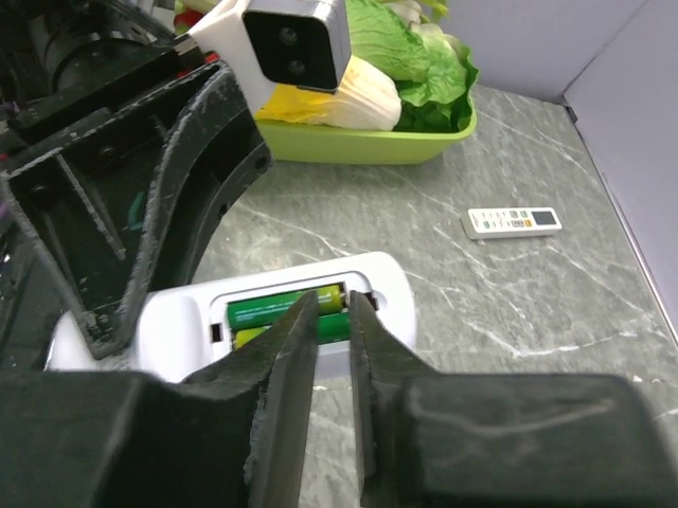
If the arm adds an item to the left end of the row formed by the remote at [483, 222] and the green battery at [255, 312], which one does it go next to, the green battery at [255, 312] or the remote at [483, 222]?
the green battery

To get the green battery at [255, 312] sliding away from the remote at [483, 222], which side of it do I hit, left or right, camera view?
right

